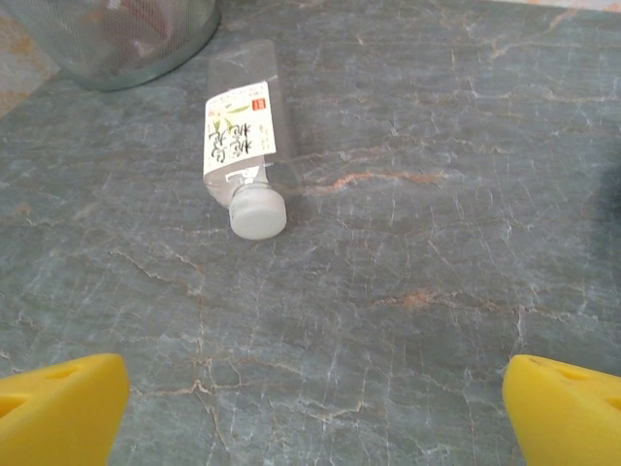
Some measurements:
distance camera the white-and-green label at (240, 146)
The depth is 0.279 m.

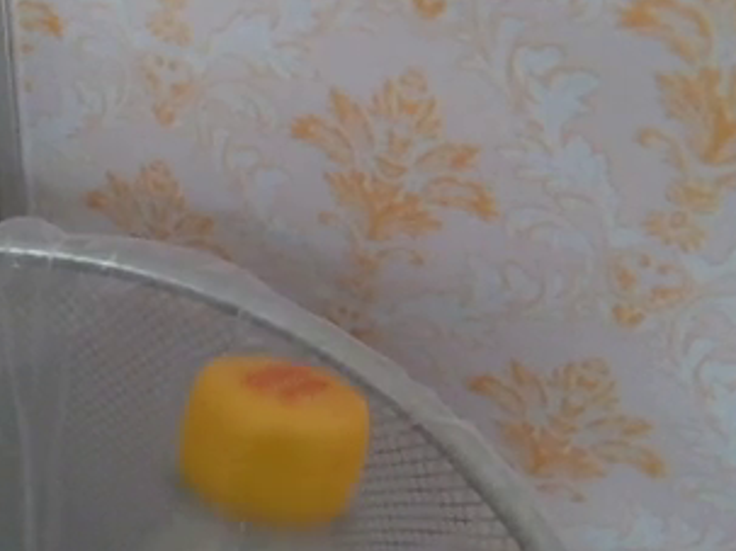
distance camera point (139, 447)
The depth is 0.246 m.

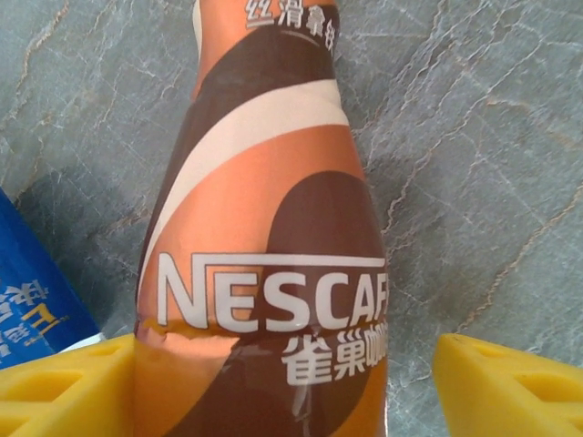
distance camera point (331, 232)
The depth is 0.064 m.

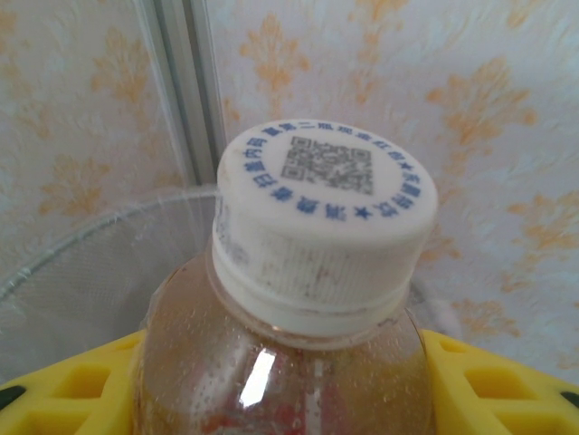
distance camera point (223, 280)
The depth is 0.062 m.

